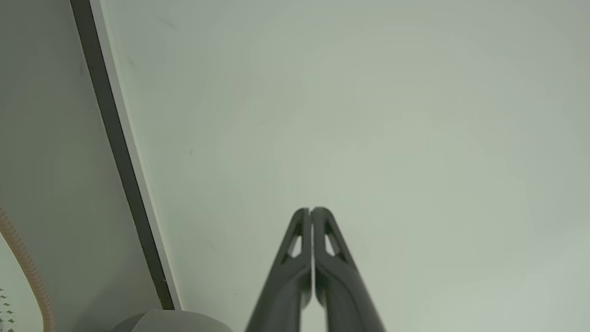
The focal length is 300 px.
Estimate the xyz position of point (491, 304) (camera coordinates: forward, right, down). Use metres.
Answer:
(0.882, 0.623, 0.436)

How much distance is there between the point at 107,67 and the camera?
67.3 cm

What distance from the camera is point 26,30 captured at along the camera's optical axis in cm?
53.2

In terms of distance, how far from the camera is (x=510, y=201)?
29.39 inches

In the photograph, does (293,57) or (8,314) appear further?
(293,57)

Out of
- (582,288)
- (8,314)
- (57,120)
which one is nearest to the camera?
(8,314)

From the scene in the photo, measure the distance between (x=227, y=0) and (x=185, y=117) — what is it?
0.864ft

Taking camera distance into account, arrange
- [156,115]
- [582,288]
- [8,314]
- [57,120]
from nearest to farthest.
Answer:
1. [8,314]
2. [57,120]
3. [156,115]
4. [582,288]

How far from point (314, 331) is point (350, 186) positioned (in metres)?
0.460

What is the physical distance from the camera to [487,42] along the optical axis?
0.615 m

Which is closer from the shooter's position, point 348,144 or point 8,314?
point 8,314

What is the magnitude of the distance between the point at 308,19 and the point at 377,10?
13.6cm

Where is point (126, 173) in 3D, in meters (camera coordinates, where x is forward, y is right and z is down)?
(0.777, -0.429, 0.020)

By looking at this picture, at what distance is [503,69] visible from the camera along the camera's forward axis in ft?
2.075

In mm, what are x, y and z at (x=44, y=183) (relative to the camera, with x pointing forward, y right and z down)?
(563, -468, 33)

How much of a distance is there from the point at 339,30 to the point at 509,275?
83.6cm

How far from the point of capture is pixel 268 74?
0.670 m

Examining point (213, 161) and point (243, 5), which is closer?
point (243, 5)

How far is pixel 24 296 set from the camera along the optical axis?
0.374 meters

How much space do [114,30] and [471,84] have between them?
2.516 feet

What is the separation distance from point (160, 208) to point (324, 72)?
555 millimetres

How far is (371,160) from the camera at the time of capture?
73.1 cm

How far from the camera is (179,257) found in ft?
2.892
